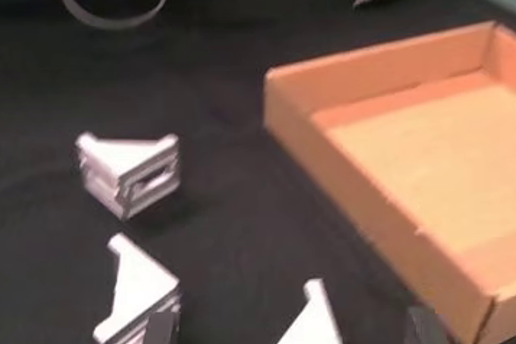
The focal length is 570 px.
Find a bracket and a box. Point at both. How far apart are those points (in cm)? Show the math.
Bracket: at (129, 175), depth ≈ 29.5 cm
Box: at (515, 185), depth ≈ 34.9 cm
Gap across the image ≈ 22.6 cm
Depth gap = 34.9 - 29.5 = 5.4 cm
Distance = √(gap across the image² + depth gap²) = √(22.6² + 5.4²) = 23.2 cm
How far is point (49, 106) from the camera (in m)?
0.395
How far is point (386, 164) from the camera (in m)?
0.360
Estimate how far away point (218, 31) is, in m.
0.498
